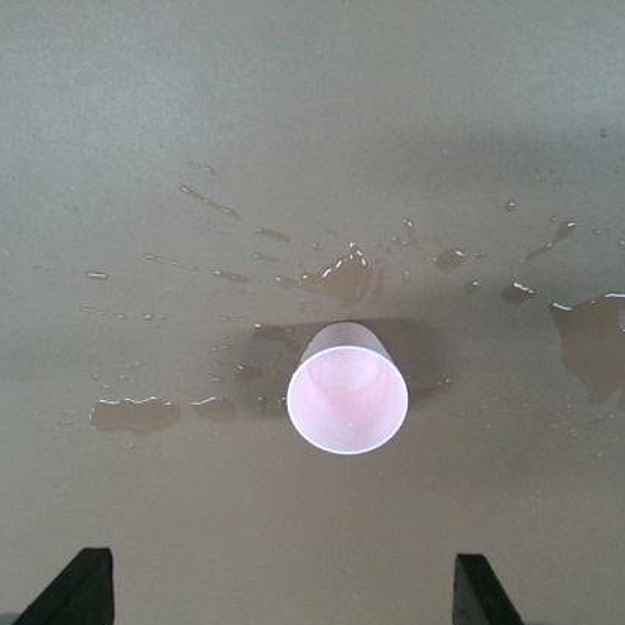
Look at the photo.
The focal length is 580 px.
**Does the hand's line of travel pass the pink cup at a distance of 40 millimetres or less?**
Yep.

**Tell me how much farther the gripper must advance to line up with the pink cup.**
265 millimetres in the pointing direction.

